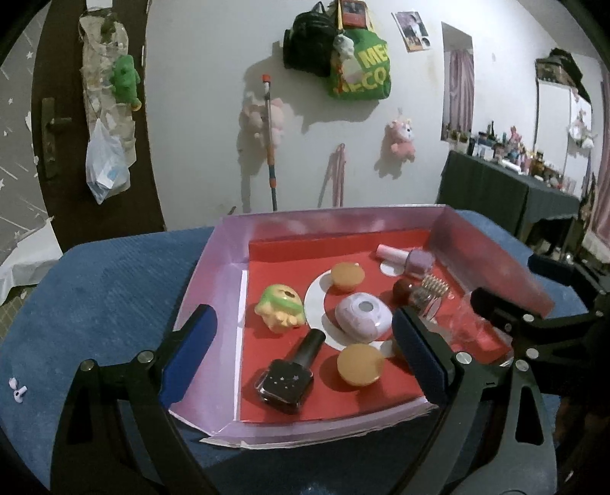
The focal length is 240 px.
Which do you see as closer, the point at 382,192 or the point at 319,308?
the point at 319,308

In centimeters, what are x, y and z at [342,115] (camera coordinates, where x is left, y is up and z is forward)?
(-20.8, 67.7, 111.1)

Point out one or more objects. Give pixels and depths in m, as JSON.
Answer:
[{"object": "black nail polish bottle", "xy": [290, 369], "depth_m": 0.151}, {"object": "pale lilac round case", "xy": [364, 316], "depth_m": 0.191}, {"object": "pink box", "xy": [214, 274], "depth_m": 0.219}]

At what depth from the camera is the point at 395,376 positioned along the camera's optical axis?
0.160 meters

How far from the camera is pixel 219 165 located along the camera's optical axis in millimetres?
1169

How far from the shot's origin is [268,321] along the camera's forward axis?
19.3 centimetres

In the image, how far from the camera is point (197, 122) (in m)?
1.024

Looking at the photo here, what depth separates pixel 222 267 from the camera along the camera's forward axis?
0.824 ft

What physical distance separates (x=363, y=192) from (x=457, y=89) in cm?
100.5

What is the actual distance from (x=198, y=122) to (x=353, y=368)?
4.183 feet

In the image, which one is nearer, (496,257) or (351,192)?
(496,257)

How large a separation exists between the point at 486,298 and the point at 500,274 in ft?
0.490

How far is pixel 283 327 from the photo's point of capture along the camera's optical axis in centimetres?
19.0

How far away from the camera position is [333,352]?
7.34 inches

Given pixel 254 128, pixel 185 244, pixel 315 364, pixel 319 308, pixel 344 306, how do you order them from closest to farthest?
1. pixel 315 364
2. pixel 344 306
3. pixel 319 308
4. pixel 185 244
5. pixel 254 128

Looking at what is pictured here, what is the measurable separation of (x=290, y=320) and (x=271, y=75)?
119.5cm

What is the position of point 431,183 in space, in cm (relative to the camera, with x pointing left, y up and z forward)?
(-86.2, 39.9, 138.0)

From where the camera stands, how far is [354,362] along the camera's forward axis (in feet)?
0.522
